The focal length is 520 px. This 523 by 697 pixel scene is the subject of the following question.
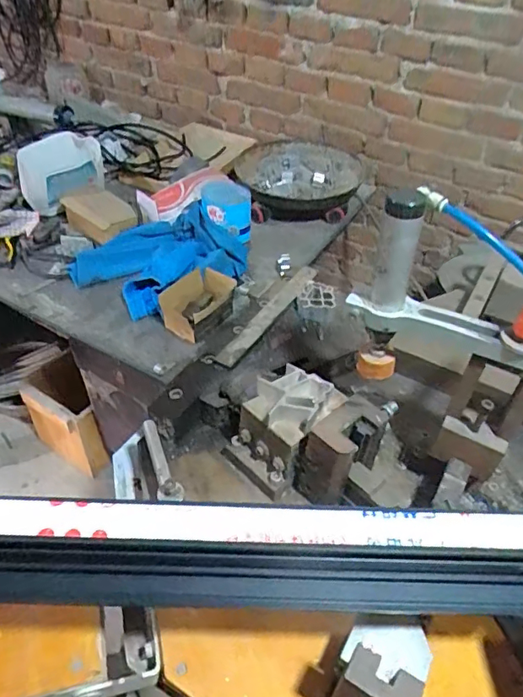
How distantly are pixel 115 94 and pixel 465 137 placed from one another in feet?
3.75

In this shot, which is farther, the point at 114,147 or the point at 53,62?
the point at 53,62

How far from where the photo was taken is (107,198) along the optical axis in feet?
4.32

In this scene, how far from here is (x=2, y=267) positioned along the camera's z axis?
1.19 metres

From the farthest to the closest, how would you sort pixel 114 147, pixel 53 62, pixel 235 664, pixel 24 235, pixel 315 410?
pixel 53 62 > pixel 114 147 > pixel 24 235 > pixel 315 410 > pixel 235 664

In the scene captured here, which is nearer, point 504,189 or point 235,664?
point 235,664

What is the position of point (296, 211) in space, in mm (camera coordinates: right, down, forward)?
(89, -349, 1325)

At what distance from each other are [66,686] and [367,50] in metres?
1.44

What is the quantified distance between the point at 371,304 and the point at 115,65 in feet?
5.12

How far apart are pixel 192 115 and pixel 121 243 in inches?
30.42

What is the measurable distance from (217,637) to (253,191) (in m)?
1.04

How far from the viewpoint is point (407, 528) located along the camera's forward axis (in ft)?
1.34

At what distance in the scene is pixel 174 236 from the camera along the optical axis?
1.19m

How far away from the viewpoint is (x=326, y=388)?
612 millimetres

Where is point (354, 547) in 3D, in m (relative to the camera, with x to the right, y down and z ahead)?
(0.071, 0.152, 0.397)

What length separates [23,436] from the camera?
184.4cm

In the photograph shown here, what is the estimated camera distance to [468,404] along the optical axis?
591 mm

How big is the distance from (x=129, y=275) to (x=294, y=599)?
89.3cm

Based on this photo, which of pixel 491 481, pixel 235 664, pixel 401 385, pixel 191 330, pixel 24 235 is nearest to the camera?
pixel 235 664

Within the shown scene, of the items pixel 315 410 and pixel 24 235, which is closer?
pixel 315 410

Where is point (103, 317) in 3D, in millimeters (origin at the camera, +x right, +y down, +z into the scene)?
(-327, -64, 1077)

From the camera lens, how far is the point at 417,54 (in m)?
1.30

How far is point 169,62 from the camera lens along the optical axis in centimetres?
170.8
